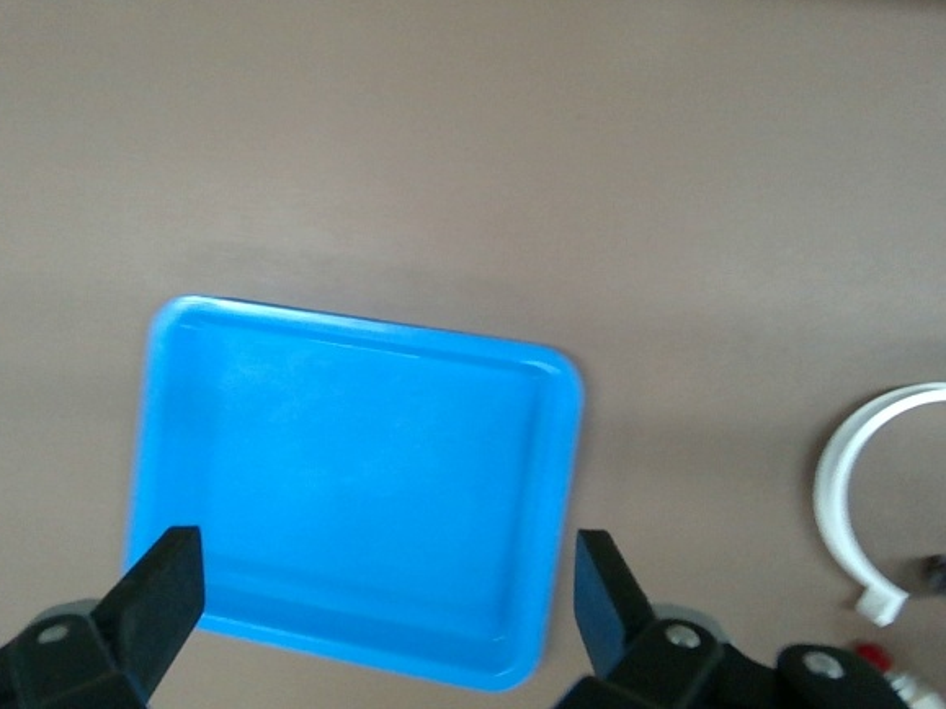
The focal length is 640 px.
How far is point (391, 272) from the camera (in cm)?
49.9
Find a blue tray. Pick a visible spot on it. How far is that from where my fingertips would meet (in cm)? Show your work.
Where the fingertips would meet: at (388, 563), depth ≈ 16.4 cm
Blue tray: at (370, 472), depth ≈ 50.6 cm
Ahead = object depth − fingertip depth = 50.6 − 16.4 = 34.2 cm
Right of the fingertips ≈ -3.6 cm
Down from the fingertips ≈ 5.7 cm
Distance = √(ahead² + right² + down²) = √(34.2² + (-3.6)² + 5.7²) = 34.9 cm
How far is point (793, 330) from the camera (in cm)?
46.7
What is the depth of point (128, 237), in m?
0.522
